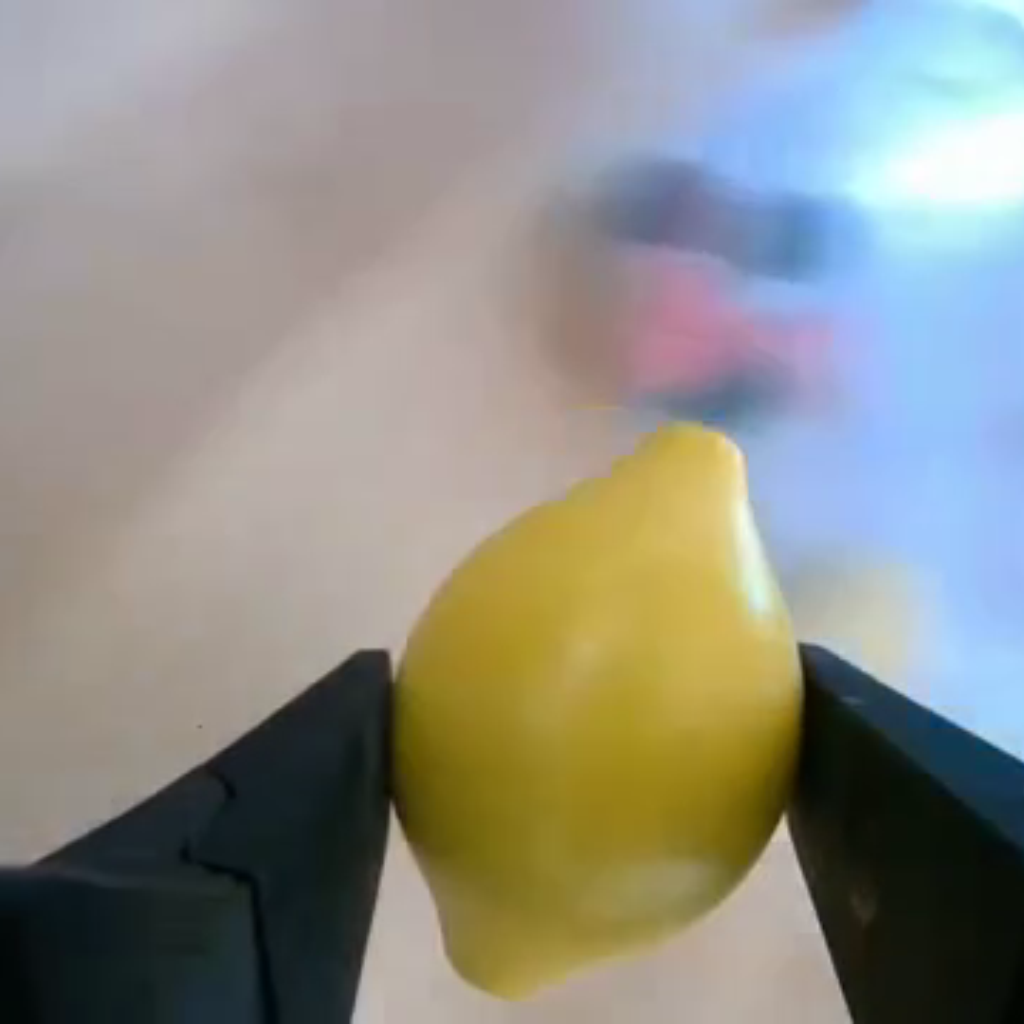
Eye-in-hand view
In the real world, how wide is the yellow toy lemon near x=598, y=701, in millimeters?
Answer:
I'd say 42 mm.
